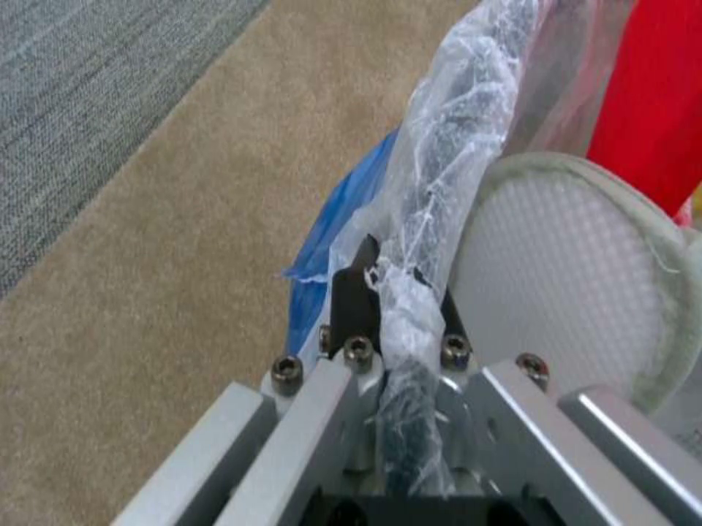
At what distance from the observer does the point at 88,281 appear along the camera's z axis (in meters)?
0.361

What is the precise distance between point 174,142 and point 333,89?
25.3 centimetres

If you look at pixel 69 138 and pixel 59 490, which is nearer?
pixel 59 490

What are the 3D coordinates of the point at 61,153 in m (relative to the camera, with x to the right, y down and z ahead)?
(-0.331, -0.096, 0.402)

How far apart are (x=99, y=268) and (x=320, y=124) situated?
323 mm

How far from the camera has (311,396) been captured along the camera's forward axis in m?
0.078

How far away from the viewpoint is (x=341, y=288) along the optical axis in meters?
0.113

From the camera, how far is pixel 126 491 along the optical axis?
30.9 cm

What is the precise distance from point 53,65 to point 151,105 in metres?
0.117

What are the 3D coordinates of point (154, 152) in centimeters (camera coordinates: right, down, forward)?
(-24.3, -10.5, 43.9)

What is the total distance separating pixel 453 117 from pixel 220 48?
1.756 feet

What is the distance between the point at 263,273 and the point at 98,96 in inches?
10.77

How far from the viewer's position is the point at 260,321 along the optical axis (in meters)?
0.403

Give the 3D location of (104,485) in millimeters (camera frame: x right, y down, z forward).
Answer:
(-213, 143, 306)

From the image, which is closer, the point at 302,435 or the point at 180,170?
the point at 302,435

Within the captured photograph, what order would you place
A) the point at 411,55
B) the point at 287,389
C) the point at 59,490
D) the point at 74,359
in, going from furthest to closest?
the point at 411,55
the point at 74,359
the point at 59,490
the point at 287,389

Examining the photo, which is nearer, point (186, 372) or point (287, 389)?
point (287, 389)

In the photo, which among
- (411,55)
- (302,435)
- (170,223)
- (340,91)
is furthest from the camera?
(411,55)

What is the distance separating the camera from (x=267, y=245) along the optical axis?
440 mm

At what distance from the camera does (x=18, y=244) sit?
35.4 cm

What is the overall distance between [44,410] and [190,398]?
0.119m

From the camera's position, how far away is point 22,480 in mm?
290

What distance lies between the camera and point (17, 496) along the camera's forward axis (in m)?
0.286
